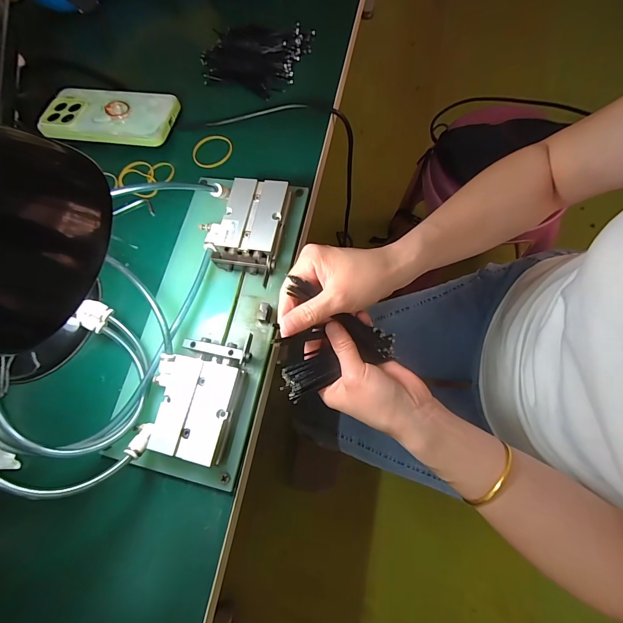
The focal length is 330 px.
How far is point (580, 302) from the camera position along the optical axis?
0.234 metres

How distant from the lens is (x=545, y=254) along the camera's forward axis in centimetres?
45.2

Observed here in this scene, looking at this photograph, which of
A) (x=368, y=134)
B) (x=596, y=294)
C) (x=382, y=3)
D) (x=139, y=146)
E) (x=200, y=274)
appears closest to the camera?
(x=596, y=294)

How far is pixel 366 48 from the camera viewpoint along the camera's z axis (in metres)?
1.612

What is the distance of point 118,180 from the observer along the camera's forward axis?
37.4 centimetres

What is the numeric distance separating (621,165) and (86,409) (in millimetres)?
479

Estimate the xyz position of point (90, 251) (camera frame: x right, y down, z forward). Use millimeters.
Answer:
(-114, -31, 170)

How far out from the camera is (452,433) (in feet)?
0.854

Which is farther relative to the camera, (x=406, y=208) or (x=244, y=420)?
(x=406, y=208)

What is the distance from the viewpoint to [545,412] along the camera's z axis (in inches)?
12.44

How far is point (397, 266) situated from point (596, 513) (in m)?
0.241

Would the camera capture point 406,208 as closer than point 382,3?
Yes

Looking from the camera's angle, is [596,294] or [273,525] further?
[273,525]

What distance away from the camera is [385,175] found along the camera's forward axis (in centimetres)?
138.8

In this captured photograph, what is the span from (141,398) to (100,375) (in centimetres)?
6.8

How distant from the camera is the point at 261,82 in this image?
39.0cm

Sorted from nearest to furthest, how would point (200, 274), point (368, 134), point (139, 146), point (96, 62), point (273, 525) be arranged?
point (200, 274)
point (139, 146)
point (96, 62)
point (273, 525)
point (368, 134)

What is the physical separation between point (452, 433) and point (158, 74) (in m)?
0.538

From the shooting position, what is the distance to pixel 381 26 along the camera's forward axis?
1.564 m

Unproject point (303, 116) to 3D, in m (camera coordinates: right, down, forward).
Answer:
(-0.009, -0.214, 0.362)

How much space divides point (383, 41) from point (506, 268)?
1.709 meters

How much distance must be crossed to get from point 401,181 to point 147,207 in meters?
1.274

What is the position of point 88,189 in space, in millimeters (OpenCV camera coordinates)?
(-114, -63, 169)
